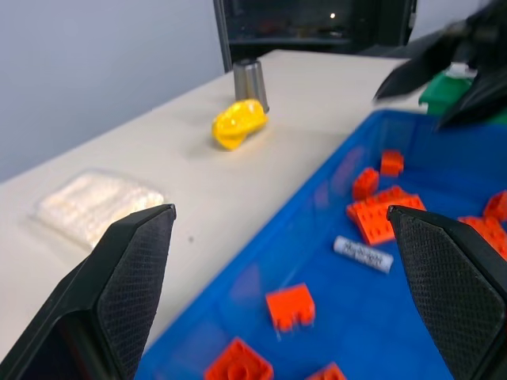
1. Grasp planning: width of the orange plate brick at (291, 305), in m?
The orange plate brick at (291, 305): about 0.030 meters.
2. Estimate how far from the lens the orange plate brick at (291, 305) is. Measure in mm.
About 212 millimeters.
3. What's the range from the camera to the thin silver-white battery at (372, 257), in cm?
Estimated at 24.0 centimeters.
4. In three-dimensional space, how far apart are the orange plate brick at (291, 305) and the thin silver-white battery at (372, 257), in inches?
My estimate is 3.0 inches.
